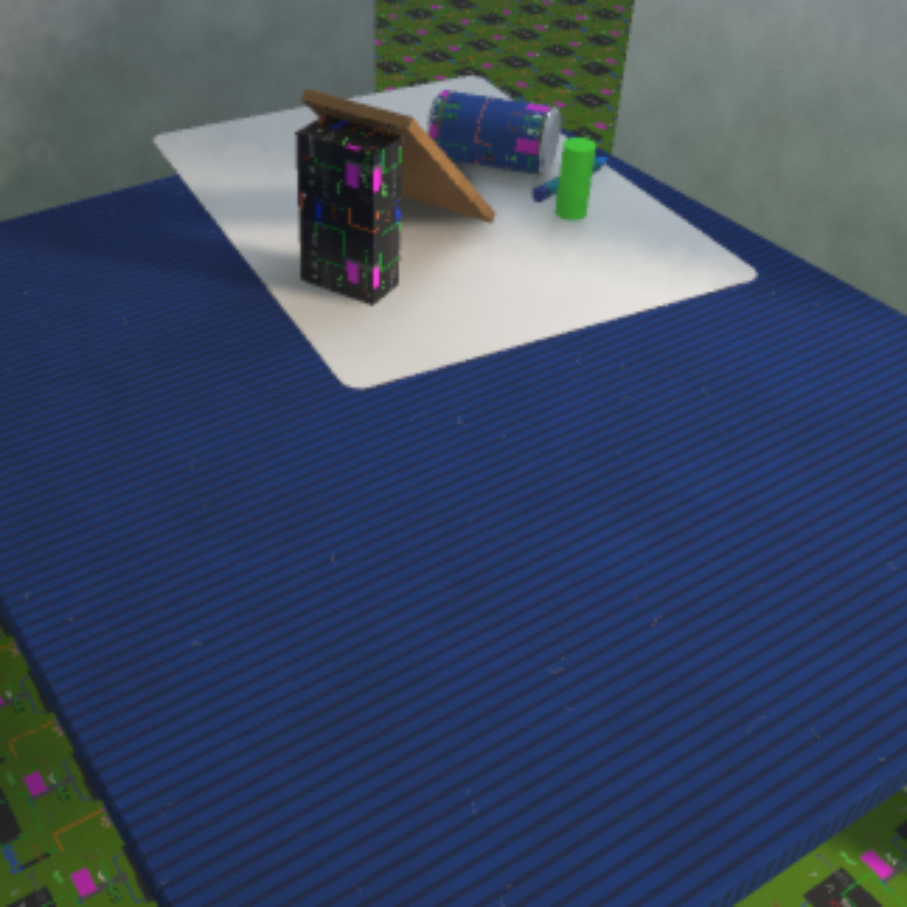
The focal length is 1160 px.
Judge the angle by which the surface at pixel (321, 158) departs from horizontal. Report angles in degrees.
89°
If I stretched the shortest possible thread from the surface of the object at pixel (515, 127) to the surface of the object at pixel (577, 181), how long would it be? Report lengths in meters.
0.05 metres
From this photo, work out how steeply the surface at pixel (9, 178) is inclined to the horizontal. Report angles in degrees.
90°
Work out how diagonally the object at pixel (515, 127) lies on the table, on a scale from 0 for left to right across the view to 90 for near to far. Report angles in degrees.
18°
